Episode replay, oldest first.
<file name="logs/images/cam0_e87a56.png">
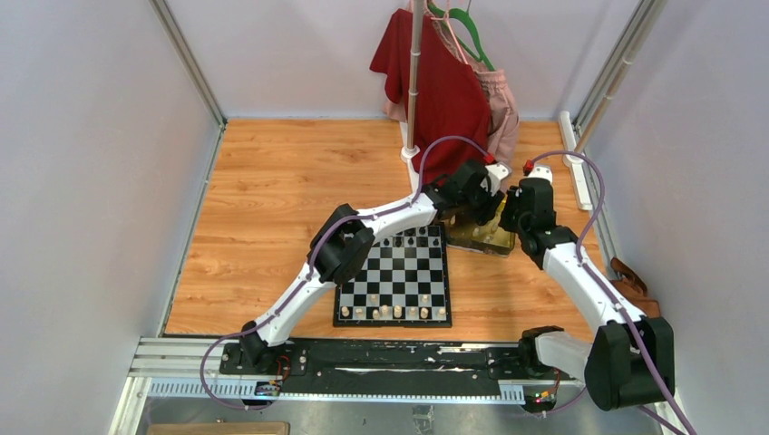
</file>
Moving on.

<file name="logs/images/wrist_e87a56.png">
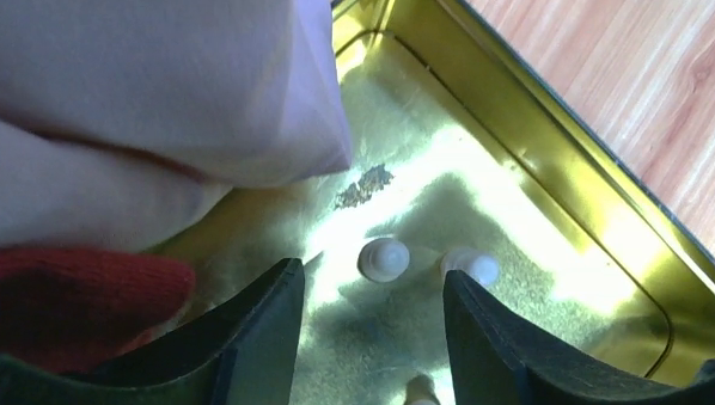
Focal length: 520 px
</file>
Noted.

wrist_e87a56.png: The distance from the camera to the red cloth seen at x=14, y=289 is 7.0 centimeters.
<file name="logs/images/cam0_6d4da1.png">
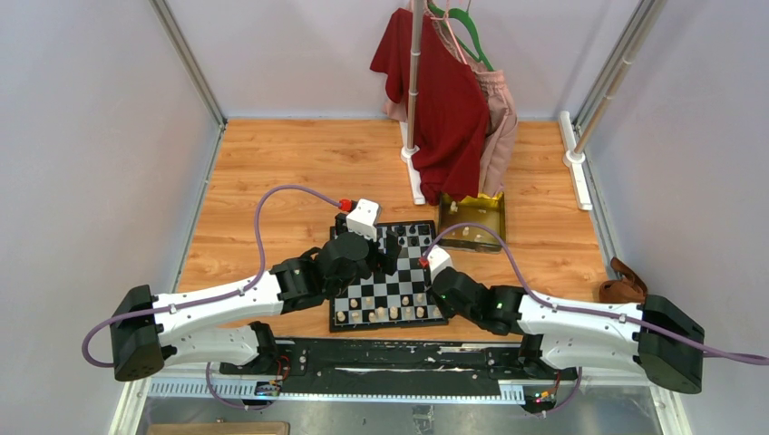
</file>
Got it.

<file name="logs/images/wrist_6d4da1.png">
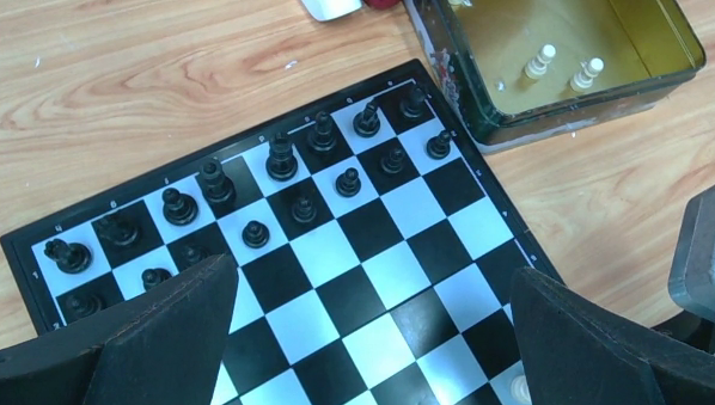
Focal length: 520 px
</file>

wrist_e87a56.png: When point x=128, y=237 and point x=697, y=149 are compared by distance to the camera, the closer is point x=128, y=237.
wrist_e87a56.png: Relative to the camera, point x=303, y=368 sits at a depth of 18.0 centimeters.
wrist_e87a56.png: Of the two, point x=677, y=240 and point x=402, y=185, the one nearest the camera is point x=677, y=240.
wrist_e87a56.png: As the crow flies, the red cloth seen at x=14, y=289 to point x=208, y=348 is 2.8 centimeters.
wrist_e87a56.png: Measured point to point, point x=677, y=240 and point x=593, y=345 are 6.2 centimeters apart.
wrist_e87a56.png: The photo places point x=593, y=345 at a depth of 19.2 centimeters.
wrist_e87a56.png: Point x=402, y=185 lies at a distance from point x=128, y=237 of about 11.9 centimeters.
